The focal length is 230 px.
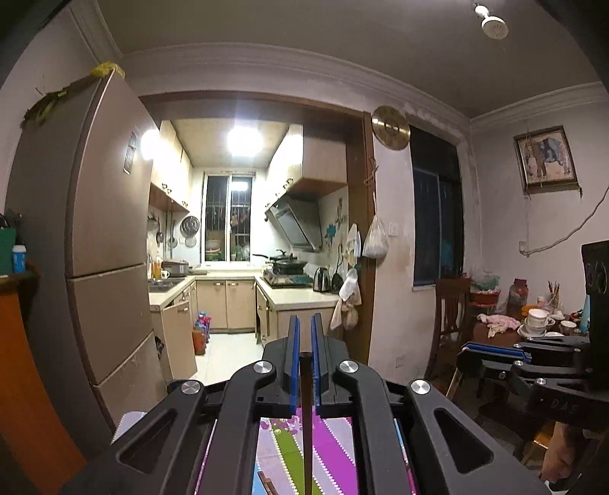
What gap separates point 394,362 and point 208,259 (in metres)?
2.84

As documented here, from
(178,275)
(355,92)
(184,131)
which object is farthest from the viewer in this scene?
(178,275)

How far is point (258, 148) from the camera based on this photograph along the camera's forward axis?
258.4cm

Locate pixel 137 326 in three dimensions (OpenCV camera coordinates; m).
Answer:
(-0.728, 0.293, 0.808)

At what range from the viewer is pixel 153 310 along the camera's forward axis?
133.0 centimetres

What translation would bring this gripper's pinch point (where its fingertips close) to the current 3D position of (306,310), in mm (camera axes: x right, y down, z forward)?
(25, 323, 1499)

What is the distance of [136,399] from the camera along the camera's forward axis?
645 millimetres

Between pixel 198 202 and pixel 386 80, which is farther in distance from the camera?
pixel 198 202

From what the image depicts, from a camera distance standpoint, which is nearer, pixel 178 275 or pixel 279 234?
pixel 178 275

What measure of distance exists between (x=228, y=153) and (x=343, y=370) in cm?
309.5

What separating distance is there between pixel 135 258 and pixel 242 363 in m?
1.71

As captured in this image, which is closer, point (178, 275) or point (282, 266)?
point (282, 266)

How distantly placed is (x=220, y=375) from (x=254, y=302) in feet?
3.97

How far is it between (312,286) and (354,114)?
1.44 meters

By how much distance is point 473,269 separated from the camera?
1.80m

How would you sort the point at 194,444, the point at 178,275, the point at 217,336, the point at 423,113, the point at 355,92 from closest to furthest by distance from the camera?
the point at 194,444
the point at 355,92
the point at 423,113
the point at 178,275
the point at 217,336

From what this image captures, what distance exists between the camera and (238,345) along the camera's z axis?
2580 mm

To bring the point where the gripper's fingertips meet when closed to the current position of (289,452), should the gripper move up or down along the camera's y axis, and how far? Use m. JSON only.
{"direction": "down", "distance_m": 0.410}

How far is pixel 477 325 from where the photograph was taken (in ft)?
3.56

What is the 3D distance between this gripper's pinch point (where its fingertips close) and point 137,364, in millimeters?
1023

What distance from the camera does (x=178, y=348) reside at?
153.5 cm

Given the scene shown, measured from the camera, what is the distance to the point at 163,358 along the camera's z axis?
1351 millimetres

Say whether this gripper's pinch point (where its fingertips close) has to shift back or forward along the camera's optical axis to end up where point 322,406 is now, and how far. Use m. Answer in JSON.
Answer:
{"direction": "back", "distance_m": 0.064}

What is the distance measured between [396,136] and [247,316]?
2.66 meters

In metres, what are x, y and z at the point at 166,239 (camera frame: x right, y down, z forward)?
(-1.920, -0.275, 2.897)

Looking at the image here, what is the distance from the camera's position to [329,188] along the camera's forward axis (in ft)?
6.07

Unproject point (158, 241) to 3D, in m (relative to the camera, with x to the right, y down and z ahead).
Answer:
(-1.880, -0.229, 2.616)
